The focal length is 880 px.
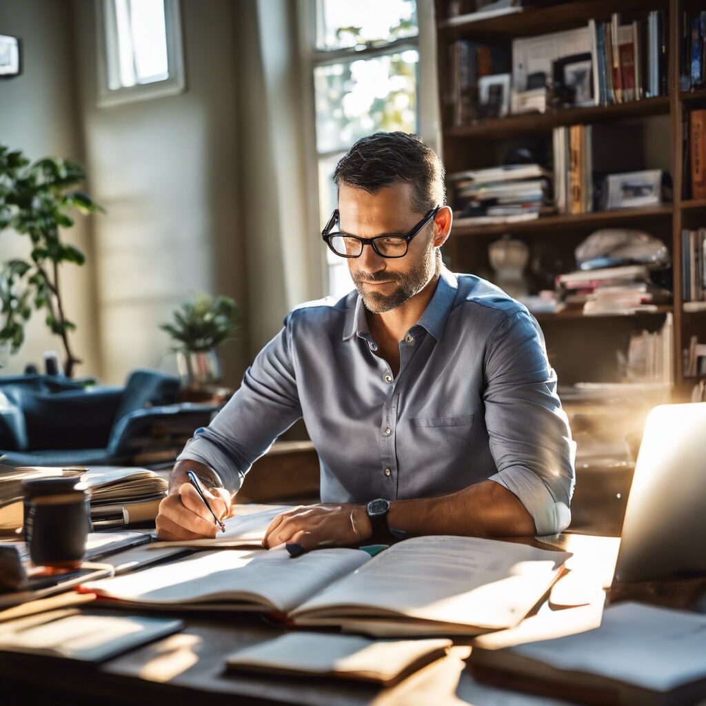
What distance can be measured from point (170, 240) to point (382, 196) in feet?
13.3

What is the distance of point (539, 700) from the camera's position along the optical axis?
73 cm

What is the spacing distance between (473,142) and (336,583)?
317cm

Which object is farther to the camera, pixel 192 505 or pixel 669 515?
pixel 192 505

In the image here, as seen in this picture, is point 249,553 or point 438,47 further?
point 438,47

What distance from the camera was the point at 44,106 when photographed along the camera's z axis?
5695mm

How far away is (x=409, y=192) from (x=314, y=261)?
11.4 ft

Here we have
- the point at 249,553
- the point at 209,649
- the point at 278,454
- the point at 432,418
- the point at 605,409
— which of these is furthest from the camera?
the point at 605,409

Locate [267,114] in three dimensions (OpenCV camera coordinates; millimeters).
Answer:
(-491, -1361, 5047)

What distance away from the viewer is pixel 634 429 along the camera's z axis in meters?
3.14

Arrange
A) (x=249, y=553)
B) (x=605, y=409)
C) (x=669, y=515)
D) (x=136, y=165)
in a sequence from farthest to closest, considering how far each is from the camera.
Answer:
(x=136, y=165)
(x=605, y=409)
(x=249, y=553)
(x=669, y=515)

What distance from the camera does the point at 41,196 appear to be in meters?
4.95

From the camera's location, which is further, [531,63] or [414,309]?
[531,63]

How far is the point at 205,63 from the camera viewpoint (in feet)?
17.1

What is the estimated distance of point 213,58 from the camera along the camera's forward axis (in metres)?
5.20

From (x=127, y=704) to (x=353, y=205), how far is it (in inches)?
41.8

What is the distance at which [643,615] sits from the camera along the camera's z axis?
0.86 metres

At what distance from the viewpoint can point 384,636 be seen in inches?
34.5

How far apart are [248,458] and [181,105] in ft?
13.2

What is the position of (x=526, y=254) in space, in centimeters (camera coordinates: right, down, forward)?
(74, -42, 375)

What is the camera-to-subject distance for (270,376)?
6.23 feet

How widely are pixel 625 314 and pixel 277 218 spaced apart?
2.26 metres

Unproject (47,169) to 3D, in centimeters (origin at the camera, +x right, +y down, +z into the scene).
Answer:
(-172, -103, 497)
